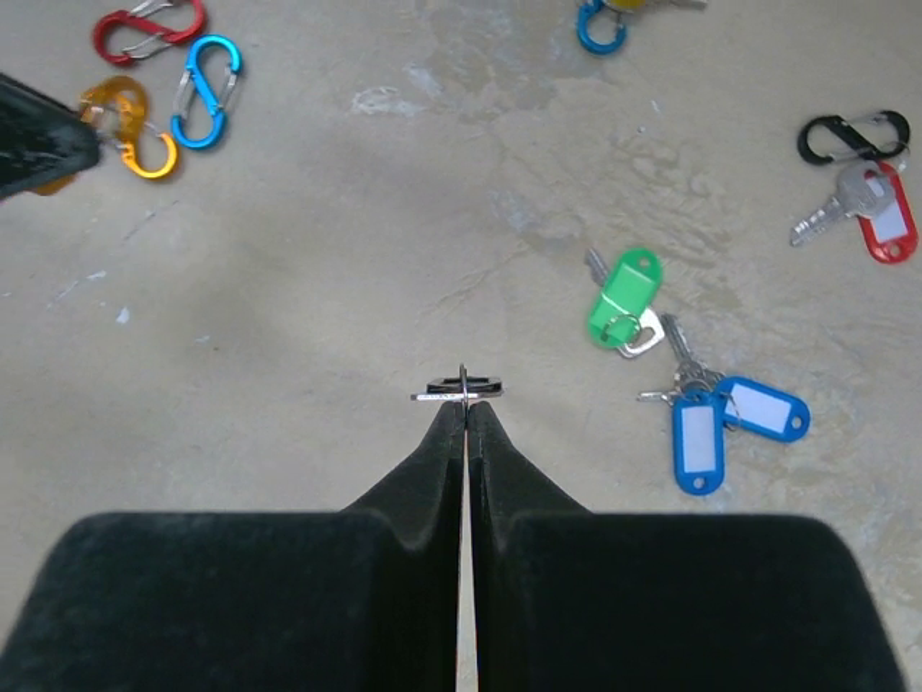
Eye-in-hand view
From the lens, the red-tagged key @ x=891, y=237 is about 26.2 centimeters away.
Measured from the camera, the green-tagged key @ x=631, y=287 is 25.6 centimeters away.
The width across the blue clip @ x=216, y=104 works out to 2.2 centimeters.
